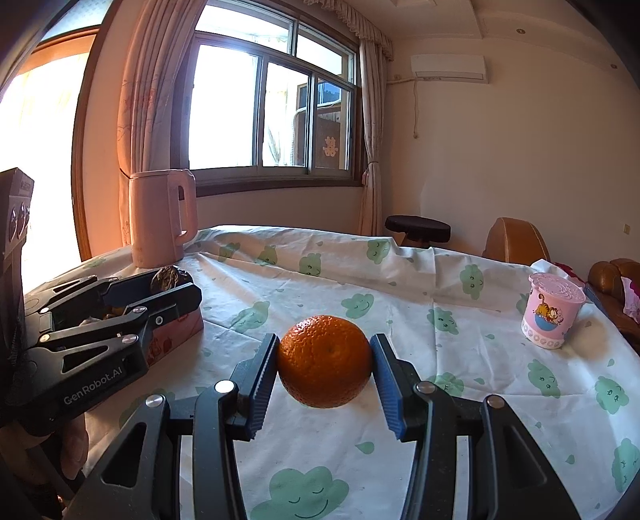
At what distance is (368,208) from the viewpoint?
7.657ft

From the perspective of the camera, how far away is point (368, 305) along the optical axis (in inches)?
13.78

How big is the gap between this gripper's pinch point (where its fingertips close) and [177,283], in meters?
0.10

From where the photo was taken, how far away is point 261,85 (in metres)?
1.24

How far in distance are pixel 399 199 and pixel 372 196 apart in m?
0.36

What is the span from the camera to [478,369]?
214 mm

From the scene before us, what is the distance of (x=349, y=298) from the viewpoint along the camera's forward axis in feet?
1.21

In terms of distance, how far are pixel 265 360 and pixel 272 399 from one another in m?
0.12

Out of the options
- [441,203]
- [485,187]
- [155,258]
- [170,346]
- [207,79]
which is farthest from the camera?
[441,203]

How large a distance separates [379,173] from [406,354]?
7.617ft

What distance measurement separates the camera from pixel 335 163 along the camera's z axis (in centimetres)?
215.2

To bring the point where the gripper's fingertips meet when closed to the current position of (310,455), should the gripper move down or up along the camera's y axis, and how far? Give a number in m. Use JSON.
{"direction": "down", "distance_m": 0.093}

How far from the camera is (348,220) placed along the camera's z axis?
230.9 cm

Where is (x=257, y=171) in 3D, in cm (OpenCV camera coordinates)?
(-42.7, -68.4, 147.0)

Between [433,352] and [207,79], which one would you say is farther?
[207,79]

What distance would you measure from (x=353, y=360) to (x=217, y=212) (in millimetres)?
1399

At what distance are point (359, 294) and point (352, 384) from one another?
0.929ft

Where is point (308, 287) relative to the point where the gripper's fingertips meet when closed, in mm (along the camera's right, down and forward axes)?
(-24, -18, 266)

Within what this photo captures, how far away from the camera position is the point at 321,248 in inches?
17.85

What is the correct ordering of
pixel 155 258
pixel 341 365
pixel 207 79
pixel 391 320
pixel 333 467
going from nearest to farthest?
pixel 341 365, pixel 333 467, pixel 391 320, pixel 155 258, pixel 207 79

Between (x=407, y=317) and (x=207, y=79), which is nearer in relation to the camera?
(x=407, y=317)

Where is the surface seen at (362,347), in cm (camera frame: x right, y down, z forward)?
(1.8, 3.2, 10.5)

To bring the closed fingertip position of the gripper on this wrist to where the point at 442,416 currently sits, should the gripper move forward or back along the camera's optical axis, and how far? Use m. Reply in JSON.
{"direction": "back", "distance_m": 0.071}

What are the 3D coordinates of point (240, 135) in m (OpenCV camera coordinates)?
(-0.530, -0.905, 1.331)

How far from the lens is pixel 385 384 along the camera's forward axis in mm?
86

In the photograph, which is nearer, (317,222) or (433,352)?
(433,352)

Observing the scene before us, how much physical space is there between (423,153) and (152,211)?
245.8 cm
